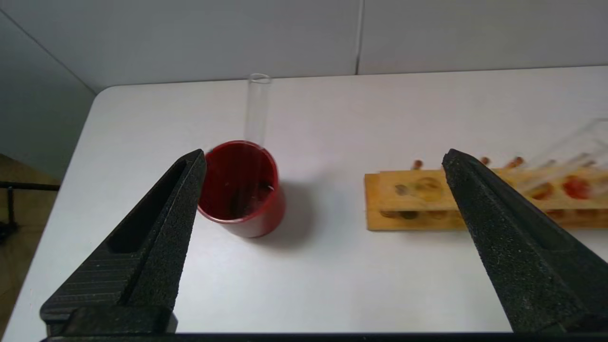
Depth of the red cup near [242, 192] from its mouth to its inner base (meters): 0.093 meters
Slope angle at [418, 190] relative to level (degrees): 4°
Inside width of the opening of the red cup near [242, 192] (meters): 0.076 meters
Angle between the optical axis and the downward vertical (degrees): 25°
